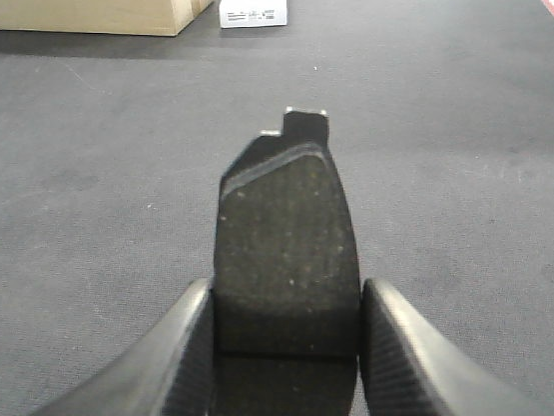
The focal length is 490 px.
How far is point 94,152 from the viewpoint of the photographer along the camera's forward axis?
661 mm

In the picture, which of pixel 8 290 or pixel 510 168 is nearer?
pixel 8 290

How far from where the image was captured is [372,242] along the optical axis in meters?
0.50

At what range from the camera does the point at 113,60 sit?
0.91 metres

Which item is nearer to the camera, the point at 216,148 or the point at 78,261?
the point at 78,261

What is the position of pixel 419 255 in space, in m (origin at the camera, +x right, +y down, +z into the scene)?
(0.139, 0.046, 0.478)

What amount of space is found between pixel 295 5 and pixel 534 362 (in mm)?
948

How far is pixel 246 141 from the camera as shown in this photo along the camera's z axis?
0.64m

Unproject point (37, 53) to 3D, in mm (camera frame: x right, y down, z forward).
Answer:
(-459, -297, 957)

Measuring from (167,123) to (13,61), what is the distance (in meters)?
0.42

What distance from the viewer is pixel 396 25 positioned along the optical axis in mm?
982

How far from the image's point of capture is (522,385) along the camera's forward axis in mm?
369

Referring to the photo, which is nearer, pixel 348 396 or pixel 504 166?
pixel 348 396

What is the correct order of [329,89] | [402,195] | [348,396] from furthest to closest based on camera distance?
1. [329,89]
2. [402,195]
3. [348,396]

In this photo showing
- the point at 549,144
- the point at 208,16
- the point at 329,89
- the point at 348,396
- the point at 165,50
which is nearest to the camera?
the point at 348,396

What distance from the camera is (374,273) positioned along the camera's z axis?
46.3cm

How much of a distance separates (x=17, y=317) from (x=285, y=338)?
1.341 ft

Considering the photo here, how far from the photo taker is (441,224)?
511 mm

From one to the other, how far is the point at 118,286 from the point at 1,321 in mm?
100

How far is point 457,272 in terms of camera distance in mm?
458

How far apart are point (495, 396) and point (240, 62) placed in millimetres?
861

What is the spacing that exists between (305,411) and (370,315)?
3.2 cm

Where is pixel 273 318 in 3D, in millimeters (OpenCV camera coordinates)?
(-1, 26, 119)
